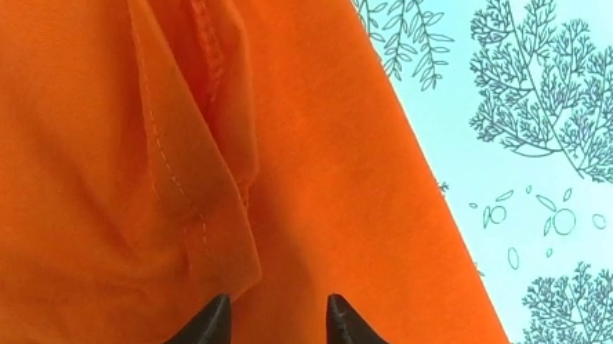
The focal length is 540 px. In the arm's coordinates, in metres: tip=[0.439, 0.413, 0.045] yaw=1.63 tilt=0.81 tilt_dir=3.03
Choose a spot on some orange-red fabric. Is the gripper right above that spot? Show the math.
Orange-red fabric: pixel (120, 109)
Going straight down, the gripper lands at: (267, 295)
Offset right in the image ≈ -0.042 m
Offset up in the image ≈ 0.055 m
Image right, in the arm's axes = (cos(yaw), sin(yaw)) = (cos(1.63), sin(1.63)) = (-0.059, 0.998)
Image up, in the arm's axes = (-sin(yaw), cos(yaw)) = (-0.998, -0.059)
Move = offset right * image right + offset up * image up = -0.042 * (-0.059, 0.998) + 0.055 * (-0.998, -0.059) = (-0.052, -0.045) m
Target = tip + move = (0.439, 0.413) + (-0.052, -0.045) = (0.387, 0.368) m
Length of the move = sqrt((-0.052)^2 + (-0.045)^2) = 0.069 m
Lined up (within 0.02 m)? 0.069 >= 0.02, so no
